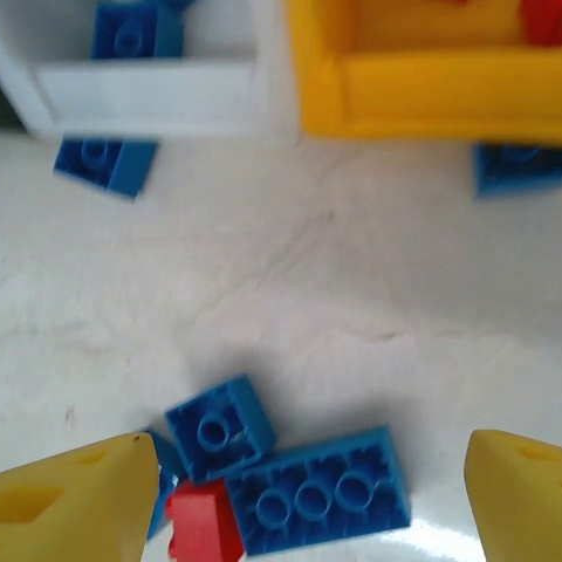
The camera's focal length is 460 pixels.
Q: Needed: the hand-frame displacement taking the fingertips to the blue brick near column 329, row 491. Give it in cm.
A: right: 0.8 / down: 6.9 / forward: 4.8
